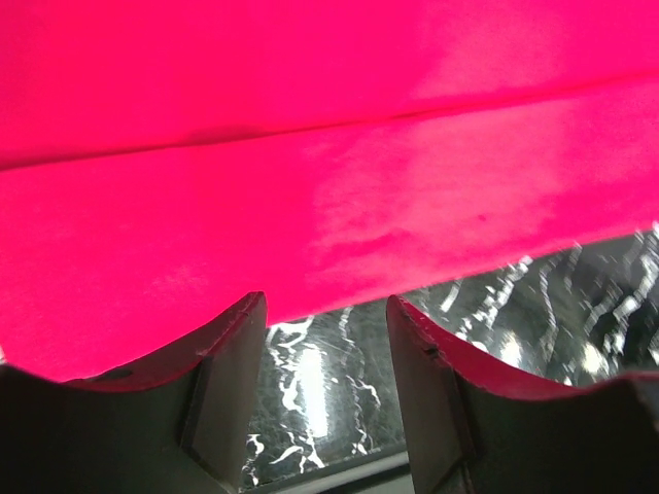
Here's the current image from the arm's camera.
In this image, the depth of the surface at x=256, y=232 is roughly 20 cm.
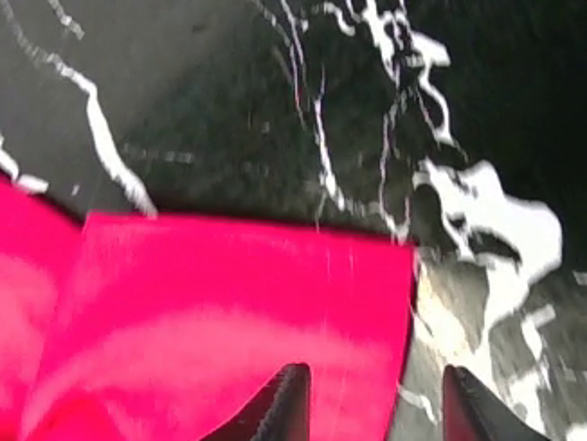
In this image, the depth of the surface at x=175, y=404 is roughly 21 cm.
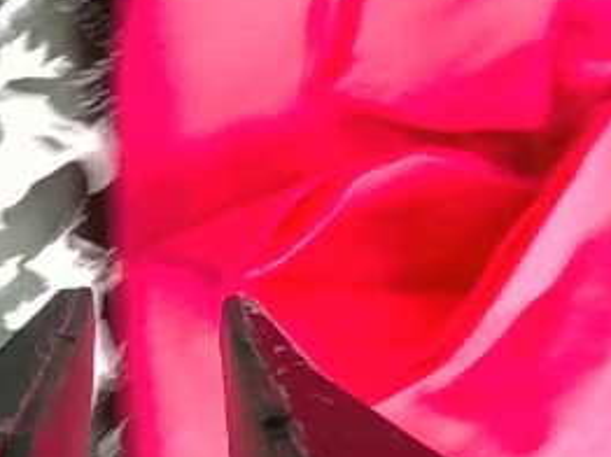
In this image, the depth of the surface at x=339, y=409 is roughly 10 cm.
